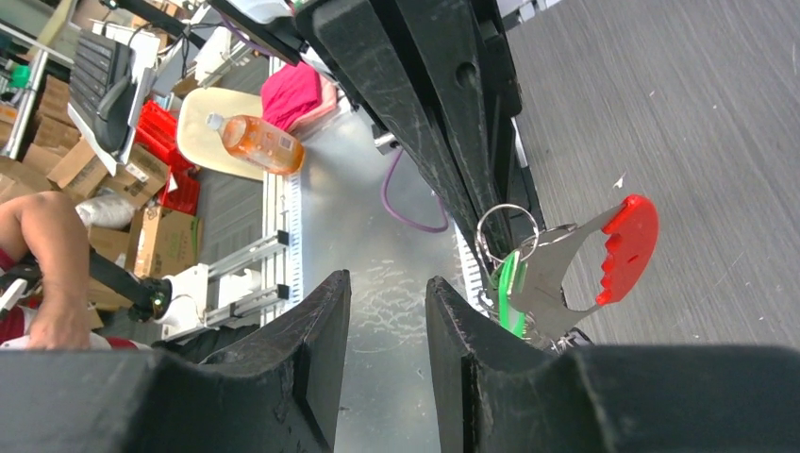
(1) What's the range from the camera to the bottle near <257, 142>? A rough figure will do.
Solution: About 79 cm
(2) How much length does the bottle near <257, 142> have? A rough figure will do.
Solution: About 20 cm
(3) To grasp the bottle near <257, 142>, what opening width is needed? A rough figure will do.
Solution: About 9 cm
